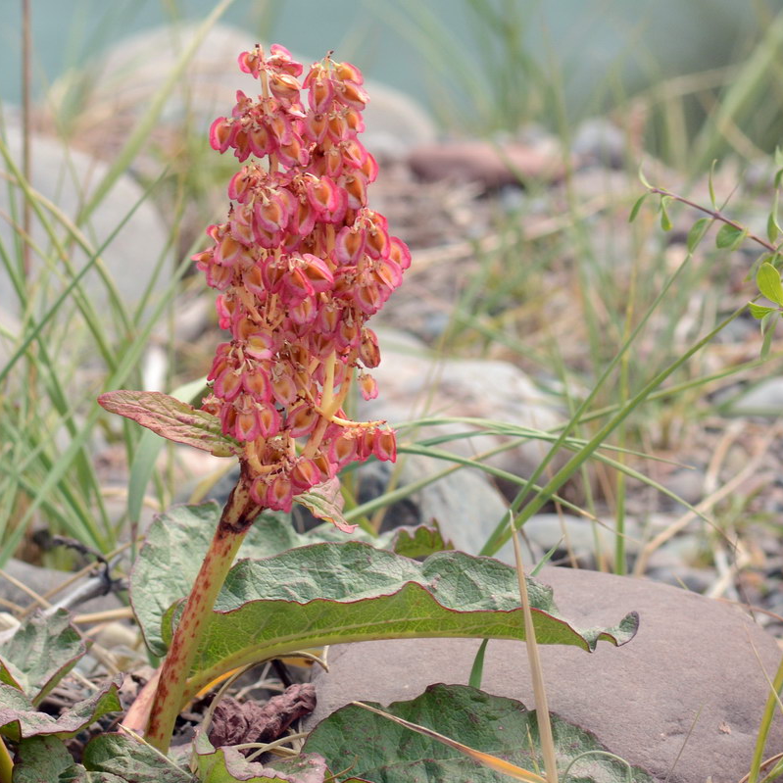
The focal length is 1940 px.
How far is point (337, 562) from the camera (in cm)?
59.7
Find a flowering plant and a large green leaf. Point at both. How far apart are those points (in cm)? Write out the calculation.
Flowering plant: at (282, 319), depth ≈ 53.1 cm
Large green leaf: at (373, 604), depth ≈ 57.1 cm
Offset in the image plane ≈ 8.7 cm
Depth offset = 57.1 − 53.1 = 4.0 cm
Distance = √(offset in the image plane² + depth offset²) = √(8.7² + 4.0²) = 9.6 cm
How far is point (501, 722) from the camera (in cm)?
59.2
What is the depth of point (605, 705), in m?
0.621
